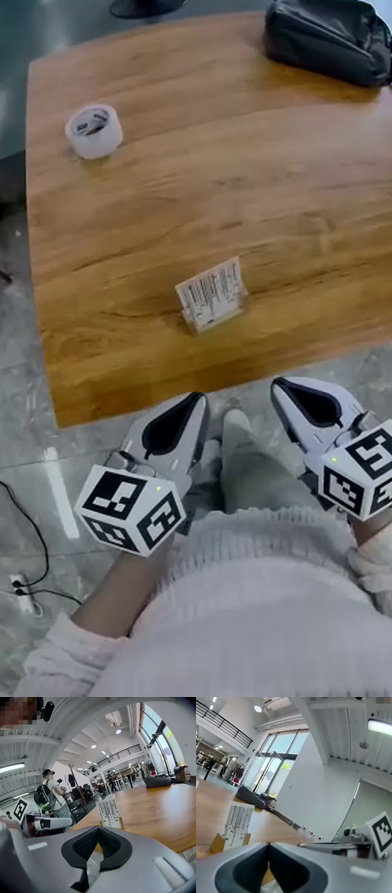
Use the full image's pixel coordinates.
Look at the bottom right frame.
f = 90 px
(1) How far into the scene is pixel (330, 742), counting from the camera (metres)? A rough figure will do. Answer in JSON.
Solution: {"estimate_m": 2.5}
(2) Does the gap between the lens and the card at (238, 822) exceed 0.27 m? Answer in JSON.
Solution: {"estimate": false}
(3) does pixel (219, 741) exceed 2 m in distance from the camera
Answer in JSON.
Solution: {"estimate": true}
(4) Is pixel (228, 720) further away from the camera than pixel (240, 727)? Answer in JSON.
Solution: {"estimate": false}
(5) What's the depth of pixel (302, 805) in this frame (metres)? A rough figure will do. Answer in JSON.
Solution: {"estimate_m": 3.1}
